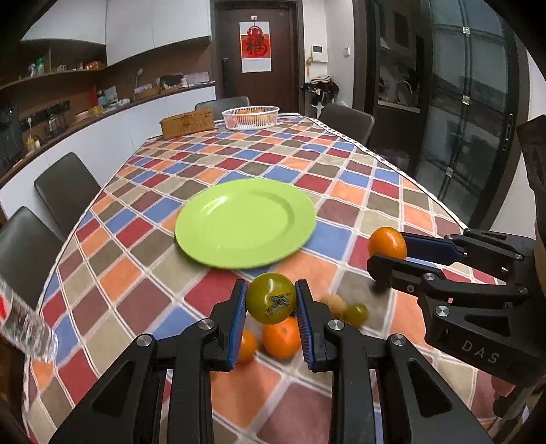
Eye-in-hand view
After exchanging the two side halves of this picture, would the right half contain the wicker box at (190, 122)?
yes
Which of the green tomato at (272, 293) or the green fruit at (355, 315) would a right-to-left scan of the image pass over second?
the green tomato
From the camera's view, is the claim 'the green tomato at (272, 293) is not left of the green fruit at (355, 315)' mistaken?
yes
